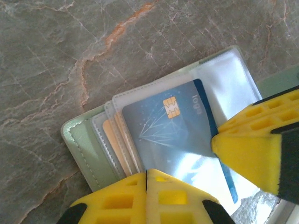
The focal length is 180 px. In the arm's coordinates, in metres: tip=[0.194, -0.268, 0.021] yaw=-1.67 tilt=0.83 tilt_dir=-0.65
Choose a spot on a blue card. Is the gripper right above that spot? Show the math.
Blue card: at (173, 135)
Where the gripper would land: (138, 177)
Gap right in the picture ≈ 0.014 m
Gap up in the picture ≈ 0.023 m
Picture right, in the arm's axes = (cos(yaw), sin(yaw)) = (cos(-1.67), sin(-1.67)) = (-0.099, -0.995)
Picture up, in the arm's axes = (-sin(yaw), cos(yaw)) = (0.995, -0.099)
Move = gap right × picture right + gap up × picture up = 0.014 × (-0.099, -0.995) + 0.023 × (0.995, -0.099) = (0.021, -0.016) m
New position = tip + move = (0.194, -0.268) + (0.021, -0.016) = (0.215, -0.284) m
Length of the move = √(0.021² + (-0.016)²) = 0.026 m
Lined up (within 0.02 m)? 0.026 ≥ 0.02, so no
